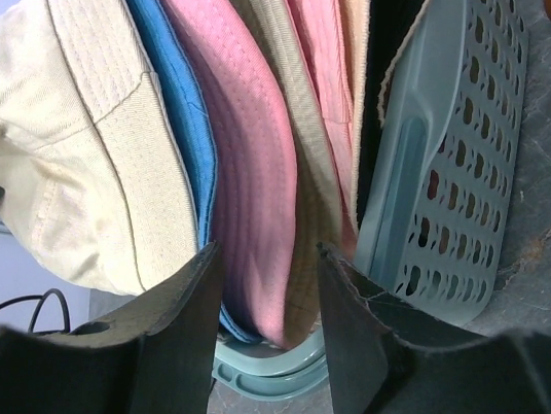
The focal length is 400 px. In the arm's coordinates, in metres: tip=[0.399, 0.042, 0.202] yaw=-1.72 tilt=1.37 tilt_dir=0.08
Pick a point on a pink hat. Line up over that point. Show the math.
Pink hat: pixel (257, 177)
Where the gripper would land: (283, 259)
Offset right in the picture ≈ 0.005 m, ignoring height (the point only appears left of the landing spot because of the viewpoint)
Offset up in the picture ≈ 0.027 m
Picture right, in the arm's axes = (cos(yaw), sin(yaw)) = (cos(-1.72), sin(-1.72)) = (-0.149, -0.989)
Picture up, in the arm's axes = (-sin(yaw), cos(yaw)) = (0.989, -0.149)
Move = offset right * picture right + offset up * picture up = 0.005 * (-0.149, -0.989) + 0.027 * (0.989, -0.149) = (0.026, -0.009) m
Target = tip + move = (0.399, 0.042) + (0.026, -0.009) = (0.425, 0.033) m
Distance to move = sqrt(0.026^2 + (-0.009)^2) = 0.028 m
Lined up before the move (within 0.02 m)? 0.028 >= 0.02, so no
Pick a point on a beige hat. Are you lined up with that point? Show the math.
Beige hat: pixel (56, 118)
Where the gripper would land: (283, 259)
Offset right in the picture ≈ -0.066 m
Offset up in the picture ≈ 0.064 m
Picture right, in the arm's axes = (cos(yaw), sin(yaw)) = (cos(-1.72), sin(-1.72)) = (-0.149, -0.989)
Picture up, in the arm's axes = (-sin(yaw), cos(yaw)) = (0.989, -0.149)
Move = offset right * picture right + offset up * picture up = -0.066 * (-0.149, -0.989) + 0.064 * (0.989, -0.149) = (0.073, 0.056) m
Target = tip + move = (0.399, 0.042) + (0.073, 0.056) = (0.472, 0.098) m
Distance to move = sqrt(0.073^2 + 0.056^2) = 0.092 m
Lined up (within 0.02 m)? 0.092 >= 0.02, so no
